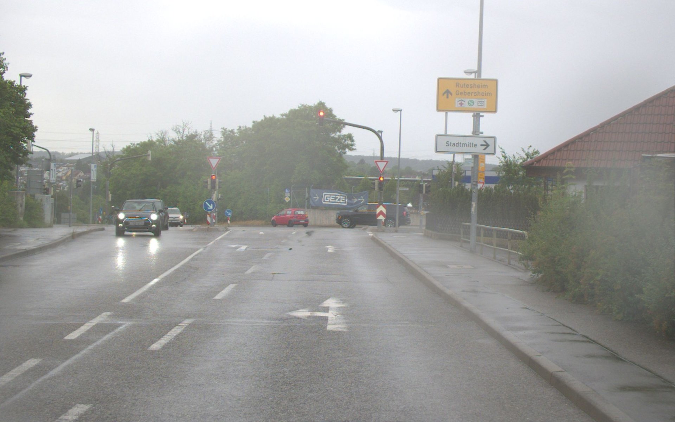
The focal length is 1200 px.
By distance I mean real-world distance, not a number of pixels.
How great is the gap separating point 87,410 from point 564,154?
31.6m

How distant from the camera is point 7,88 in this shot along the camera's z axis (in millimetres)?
37102

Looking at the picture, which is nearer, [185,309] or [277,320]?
[277,320]

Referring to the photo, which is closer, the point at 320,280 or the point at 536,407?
the point at 536,407

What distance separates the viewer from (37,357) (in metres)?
11.0

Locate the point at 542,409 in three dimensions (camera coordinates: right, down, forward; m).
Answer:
(1.46, 1.42, 8.50)

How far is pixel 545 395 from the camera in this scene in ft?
30.2

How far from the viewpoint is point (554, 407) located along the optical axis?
8736mm

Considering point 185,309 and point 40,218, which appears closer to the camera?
point 185,309

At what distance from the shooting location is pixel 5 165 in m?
34.2

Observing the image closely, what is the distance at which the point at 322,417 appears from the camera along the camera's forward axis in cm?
807

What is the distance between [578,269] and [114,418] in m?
9.83

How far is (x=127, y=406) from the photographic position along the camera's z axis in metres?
8.56

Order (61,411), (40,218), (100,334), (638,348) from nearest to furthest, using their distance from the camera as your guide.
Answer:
(61,411), (638,348), (100,334), (40,218)

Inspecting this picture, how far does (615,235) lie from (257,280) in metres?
7.64

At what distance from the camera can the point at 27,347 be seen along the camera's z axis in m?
11.6

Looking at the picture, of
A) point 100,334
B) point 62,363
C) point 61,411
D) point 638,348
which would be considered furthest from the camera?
point 100,334

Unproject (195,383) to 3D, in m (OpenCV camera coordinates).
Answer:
(-1.09, 1.37, 9.42)

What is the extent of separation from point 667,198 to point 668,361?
477 centimetres

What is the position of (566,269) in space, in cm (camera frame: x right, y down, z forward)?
(342, 91, 1775)

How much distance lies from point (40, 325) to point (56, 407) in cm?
512

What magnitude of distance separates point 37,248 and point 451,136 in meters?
10.9

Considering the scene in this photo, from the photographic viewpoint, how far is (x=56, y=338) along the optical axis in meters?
12.3
